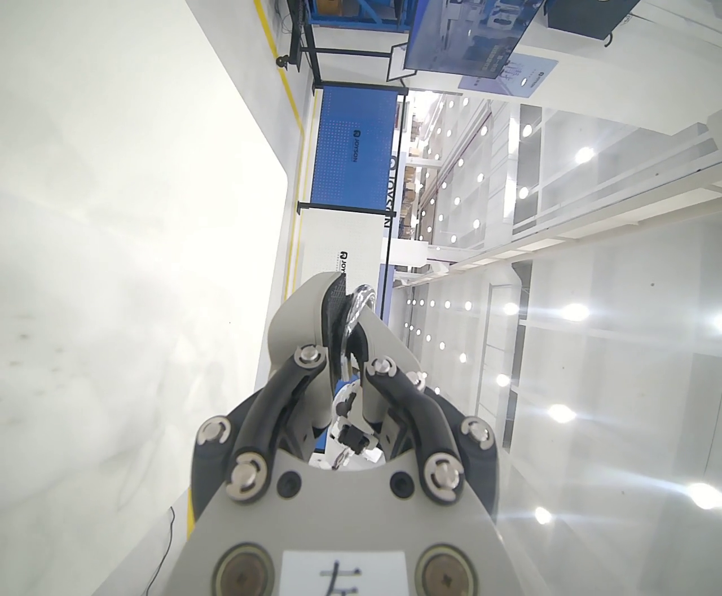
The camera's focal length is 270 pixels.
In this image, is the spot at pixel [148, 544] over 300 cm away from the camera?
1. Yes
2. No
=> 2
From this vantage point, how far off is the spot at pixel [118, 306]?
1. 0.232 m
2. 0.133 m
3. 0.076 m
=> 1
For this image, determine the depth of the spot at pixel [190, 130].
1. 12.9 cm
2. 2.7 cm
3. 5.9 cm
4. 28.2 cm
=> 4
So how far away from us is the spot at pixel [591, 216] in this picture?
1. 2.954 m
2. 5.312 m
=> 2
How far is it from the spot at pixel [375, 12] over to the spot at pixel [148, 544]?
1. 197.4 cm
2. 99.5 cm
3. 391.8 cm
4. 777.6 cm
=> 3
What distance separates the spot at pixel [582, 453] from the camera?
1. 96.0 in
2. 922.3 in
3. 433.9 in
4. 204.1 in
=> 4
